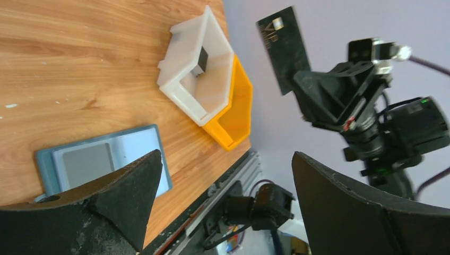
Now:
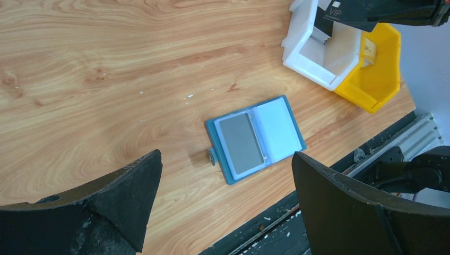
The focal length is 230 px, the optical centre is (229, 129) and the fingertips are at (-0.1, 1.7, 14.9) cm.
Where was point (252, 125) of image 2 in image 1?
[113, 159]
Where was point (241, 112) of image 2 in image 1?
[99, 141]
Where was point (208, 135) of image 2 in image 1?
[38, 173]
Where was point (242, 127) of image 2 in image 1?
[98, 162]
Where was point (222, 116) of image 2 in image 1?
[68, 144]
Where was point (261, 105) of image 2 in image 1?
[128, 135]
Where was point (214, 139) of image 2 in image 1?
[49, 180]
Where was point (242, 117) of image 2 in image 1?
[101, 149]
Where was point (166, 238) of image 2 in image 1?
out of view
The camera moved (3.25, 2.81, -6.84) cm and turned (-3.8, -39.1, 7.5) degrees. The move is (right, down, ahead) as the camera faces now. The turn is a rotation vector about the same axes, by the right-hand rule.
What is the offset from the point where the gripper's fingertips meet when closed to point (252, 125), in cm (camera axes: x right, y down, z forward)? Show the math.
Same point in image 1: (113, 159)
Lens distortion: small
With the camera's turn undone = (113, 159) rotated by (3.8, 39.1, -7.5) degrees = (283, 145)
Disparity in x = 283 - 252 = 31 px
Pixels from centre = 283 - 229 = 54 px
Depth = (focal length * move right - pixels from centre * move ahead) / disparity = (230 * 3.25 - 54 * (-6.84)) / 31 = (747.5 - (-369.36)) / 31 = 1116.86 / 31 = 36.0 cm
Right of the camera = (x - centre x) * depth / focal length = (252 - 229) * 36.0 / 230 = 3.6 cm
Down from the camera = (y - centre y) * depth / focal length = (125 - 129) * 36.0 / 230 = -0.6 cm
Offset = (right, down, depth) - fingertips = (3.6, -0.6, 36.0) - (-0.1, 1.7, 14.9) = (3.7, -2.3, 21.1) cm
Between the fingers? no
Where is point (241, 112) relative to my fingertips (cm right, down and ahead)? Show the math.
Same point in image 1: (99, 141)
Lens distortion: small
With the camera's turn undone = (99, 141) rotated by (3.8, 39.1, -7.5) degrees = (269, 130)
Disparity in x = 269 - 241 = 28 px
Pixels from centre = 269 - 229 = 40 px
Depth = (focal length * move right - pixels from centre * move ahead) / disparity = (230 * 3.25 - 40 * (-6.84)) / 28 = (747.5 - (-273.6)) / 28 = 1021.1 / 28 = 36.5 cm
Right of the camera = (x - centre x) * depth / focal length = (241 - 229) * 36.5 / 230 = 1.9 cm
Down from the camera = (y - centre y) * depth / focal length = (112 - 129) * 36.5 / 230 = -2.7 cm
Offset = (right, down, depth) - fingertips = (1.9, -2.7, 36.5) - (-0.1, 1.7, 14.9) = (2.0, -4.4, 21.6) cm
Between the fingers? no
